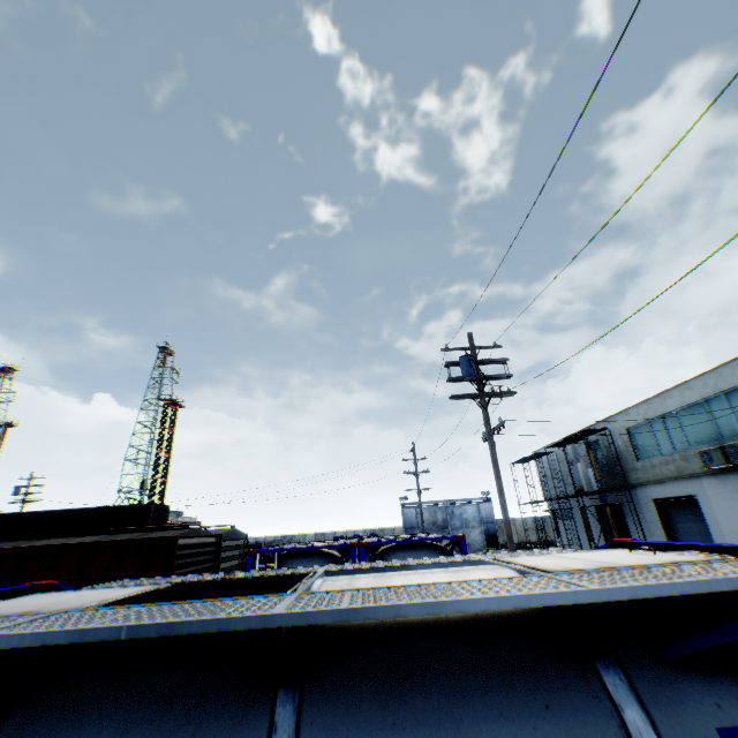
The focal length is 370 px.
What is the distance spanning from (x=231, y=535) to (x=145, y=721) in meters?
15.0

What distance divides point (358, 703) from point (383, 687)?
0.46 feet

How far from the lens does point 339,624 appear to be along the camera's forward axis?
219 cm

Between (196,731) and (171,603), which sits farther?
(171,603)

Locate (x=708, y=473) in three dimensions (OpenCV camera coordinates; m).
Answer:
(18.65, 5.73, 20.27)

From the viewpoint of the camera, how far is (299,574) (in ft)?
11.7

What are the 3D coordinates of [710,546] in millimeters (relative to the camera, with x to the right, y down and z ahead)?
(2896, 1499, 3125)

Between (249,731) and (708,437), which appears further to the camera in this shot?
(708,437)

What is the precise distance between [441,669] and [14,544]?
14692 millimetres

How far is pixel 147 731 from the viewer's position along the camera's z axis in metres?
1.73

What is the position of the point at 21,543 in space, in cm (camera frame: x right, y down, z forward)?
(-1049, 527, 1113)

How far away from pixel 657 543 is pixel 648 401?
25659 millimetres

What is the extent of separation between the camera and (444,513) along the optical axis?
46.7 meters

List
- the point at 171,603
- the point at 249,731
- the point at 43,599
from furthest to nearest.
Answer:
the point at 43,599 > the point at 171,603 > the point at 249,731

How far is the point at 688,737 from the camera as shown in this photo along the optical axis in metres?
1.65

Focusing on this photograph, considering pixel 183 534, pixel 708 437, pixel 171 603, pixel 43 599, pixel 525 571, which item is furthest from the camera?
pixel 708 437

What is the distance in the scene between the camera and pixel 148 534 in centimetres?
1136

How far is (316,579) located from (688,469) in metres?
26.8

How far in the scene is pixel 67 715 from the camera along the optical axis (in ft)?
5.87

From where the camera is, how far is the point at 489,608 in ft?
5.90

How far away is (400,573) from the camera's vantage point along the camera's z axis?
118 inches

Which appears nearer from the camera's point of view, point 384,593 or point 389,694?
point 389,694

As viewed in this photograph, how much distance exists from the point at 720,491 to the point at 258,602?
2687 centimetres
